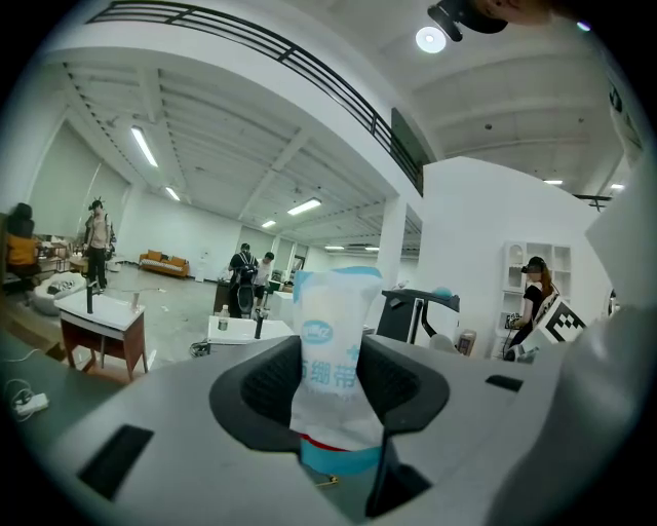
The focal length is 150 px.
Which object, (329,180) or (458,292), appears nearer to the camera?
(458,292)

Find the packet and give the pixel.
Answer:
(334, 349)

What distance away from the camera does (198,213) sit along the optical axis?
4.579 metres

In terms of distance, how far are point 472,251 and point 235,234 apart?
674.8cm

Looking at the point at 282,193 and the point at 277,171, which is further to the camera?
the point at 282,193

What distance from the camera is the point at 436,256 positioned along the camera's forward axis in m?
2.525

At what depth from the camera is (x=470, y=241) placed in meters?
2.090

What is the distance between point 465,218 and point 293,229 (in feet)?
16.422

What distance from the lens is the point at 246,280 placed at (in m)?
2.579

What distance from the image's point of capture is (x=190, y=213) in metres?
4.421

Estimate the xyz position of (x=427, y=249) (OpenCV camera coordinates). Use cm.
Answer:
(192.1, -23.8, 268.6)

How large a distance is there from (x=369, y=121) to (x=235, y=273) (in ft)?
11.173

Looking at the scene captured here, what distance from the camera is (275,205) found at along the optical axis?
4.275 meters

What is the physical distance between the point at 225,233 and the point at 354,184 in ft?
16.236

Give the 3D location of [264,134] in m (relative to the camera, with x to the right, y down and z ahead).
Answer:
(-0.867, -1.752, 1.695)

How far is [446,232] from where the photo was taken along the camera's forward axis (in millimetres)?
2467

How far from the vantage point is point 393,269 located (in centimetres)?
214.2

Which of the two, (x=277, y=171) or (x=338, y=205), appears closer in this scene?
(x=277, y=171)
